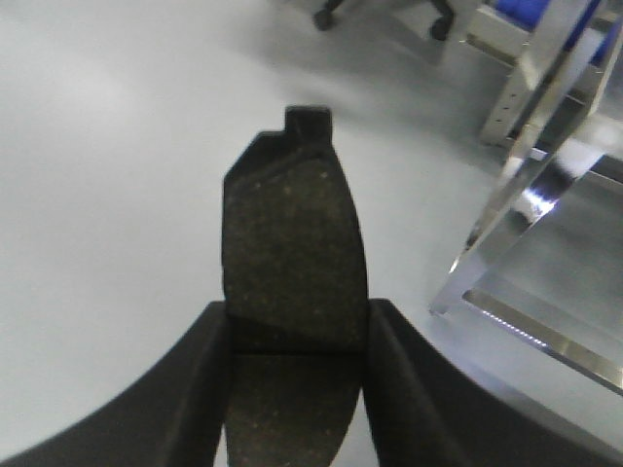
The camera sees the spot at (x=517, y=207) at a depth of 63.6 cm.
The distance between the lens and the bare grey floor at (x=108, y=165) is 127.6 cm.
Relative to the camera, the spot at (x=375, y=384) sits at a depth of 10.7 cm.
The camera depth at the spot at (x=312, y=187) is 10.8 cm.
The vector from the bare grey floor at (x=108, y=165) to the spot at (x=312, y=187) has a length of 127.8 cm.
